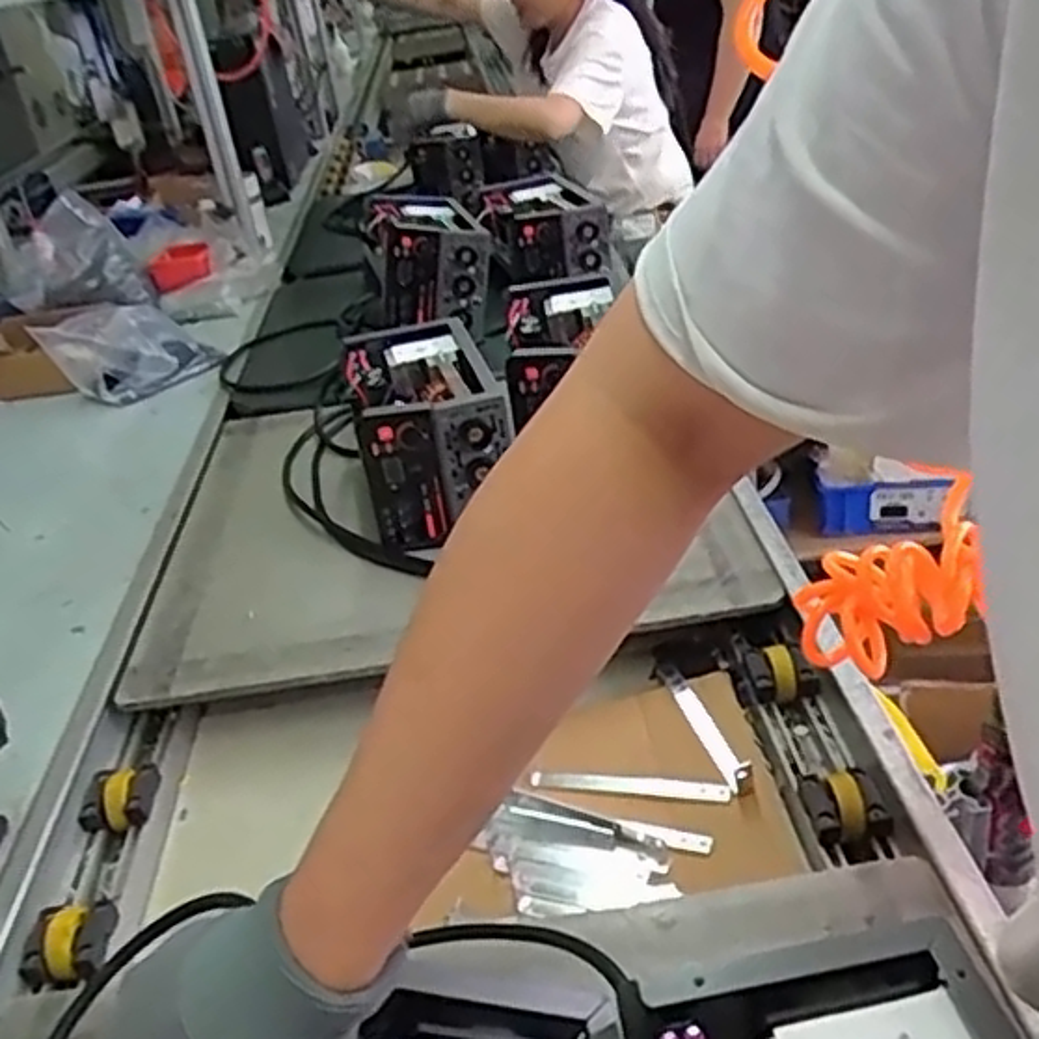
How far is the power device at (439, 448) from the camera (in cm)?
114.3
